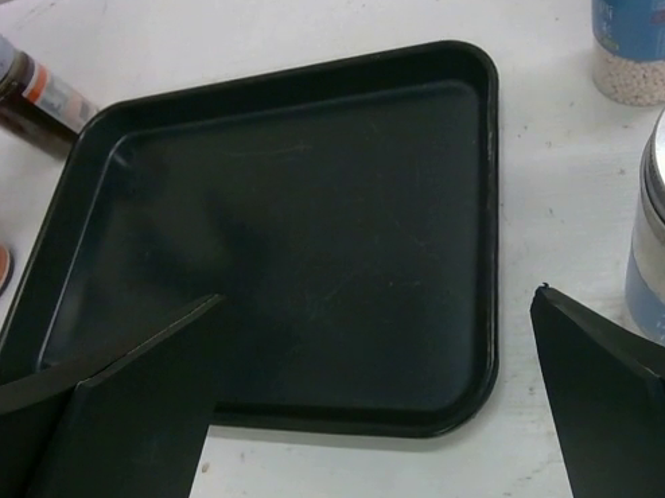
Test item: indicate whether the black tray at 322,195 is located left or right of the gripper.
Left
How far in the gripper's pointing direction does the black tray at 322,195 lie beyond the fingertips?
16.4cm
